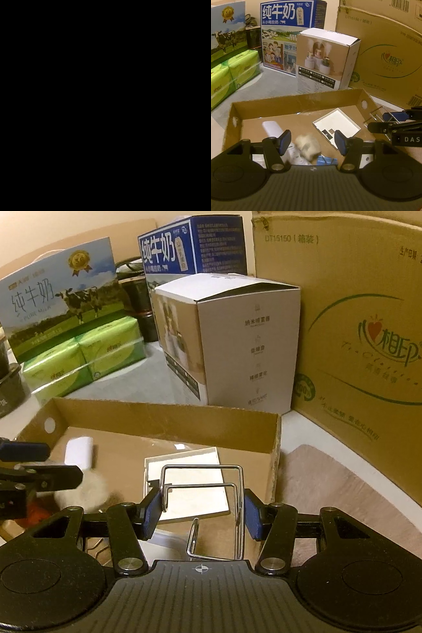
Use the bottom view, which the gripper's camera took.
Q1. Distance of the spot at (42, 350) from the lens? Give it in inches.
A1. Approx. 16.1 inches

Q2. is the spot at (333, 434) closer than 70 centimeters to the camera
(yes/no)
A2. Yes

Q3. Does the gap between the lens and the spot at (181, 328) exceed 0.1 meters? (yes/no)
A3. Yes

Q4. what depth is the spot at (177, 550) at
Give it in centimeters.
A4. Approx. 15.7 centimeters

